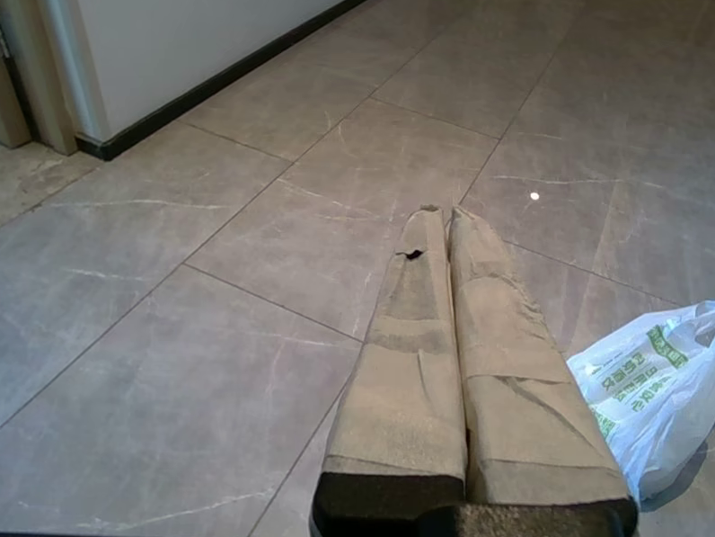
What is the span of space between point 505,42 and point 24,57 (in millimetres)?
1508

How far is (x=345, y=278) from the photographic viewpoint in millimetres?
1148

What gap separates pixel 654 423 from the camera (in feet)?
2.56

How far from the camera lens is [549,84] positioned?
1835 mm

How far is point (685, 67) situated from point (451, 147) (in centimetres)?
115.1

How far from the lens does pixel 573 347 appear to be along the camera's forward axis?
104.3 cm

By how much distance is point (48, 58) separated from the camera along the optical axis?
1220 mm

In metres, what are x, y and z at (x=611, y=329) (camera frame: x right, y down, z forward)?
(0.485, 0.117, 1.095)

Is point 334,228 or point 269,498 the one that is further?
point 334,228

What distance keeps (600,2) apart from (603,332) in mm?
1959

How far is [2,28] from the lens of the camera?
3.927ft

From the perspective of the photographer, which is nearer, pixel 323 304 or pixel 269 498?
pixel 269 498

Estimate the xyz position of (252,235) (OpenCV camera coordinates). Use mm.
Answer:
(-214, -68, 1215)

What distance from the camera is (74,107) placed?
1.29 metres

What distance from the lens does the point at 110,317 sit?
3.399ft

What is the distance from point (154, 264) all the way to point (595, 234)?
0.95 metres

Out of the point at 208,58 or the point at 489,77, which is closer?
the point at 208,58

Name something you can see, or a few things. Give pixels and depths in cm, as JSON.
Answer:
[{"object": "trash bag", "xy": [657, 383], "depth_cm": 80.8}]
